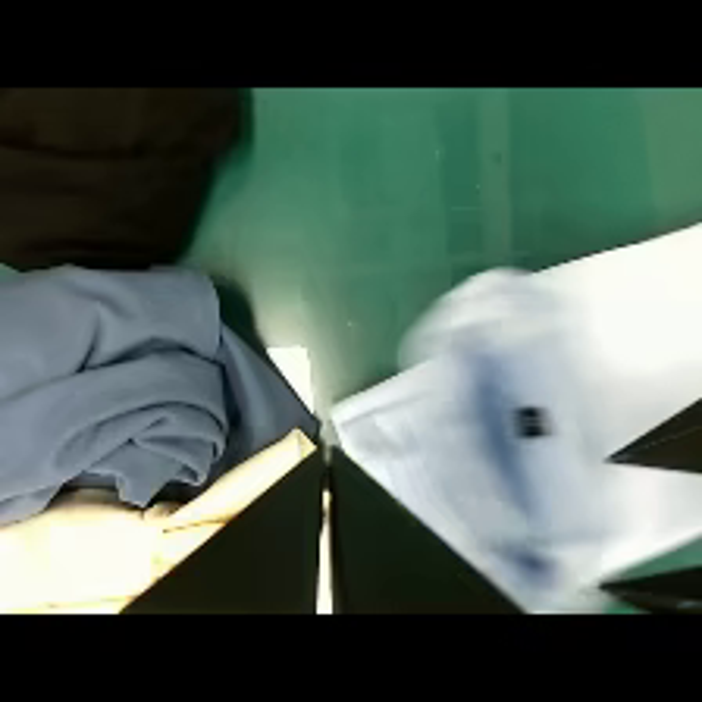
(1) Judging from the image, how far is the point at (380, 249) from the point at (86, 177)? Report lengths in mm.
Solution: 170 mm
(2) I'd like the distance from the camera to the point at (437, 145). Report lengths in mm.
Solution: 445 mm
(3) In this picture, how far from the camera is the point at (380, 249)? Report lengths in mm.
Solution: 444 mm
